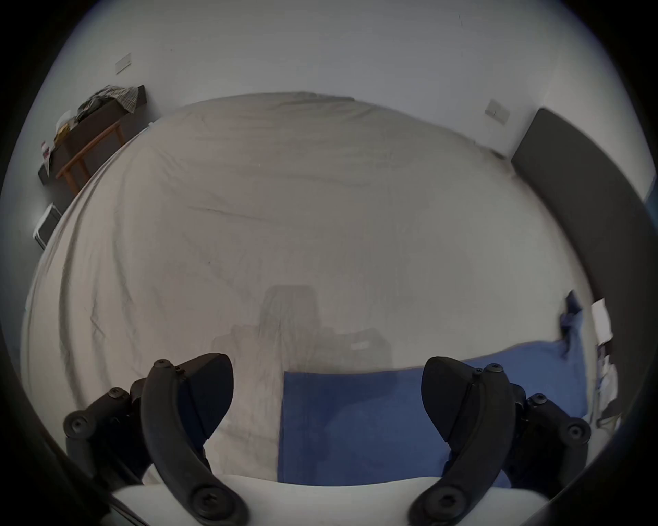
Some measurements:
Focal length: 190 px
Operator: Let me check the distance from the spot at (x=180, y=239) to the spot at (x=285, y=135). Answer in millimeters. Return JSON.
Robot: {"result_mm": 316}
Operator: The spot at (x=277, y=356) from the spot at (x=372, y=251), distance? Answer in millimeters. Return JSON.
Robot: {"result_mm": 150}
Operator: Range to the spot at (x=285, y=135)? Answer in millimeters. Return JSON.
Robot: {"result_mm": 364}
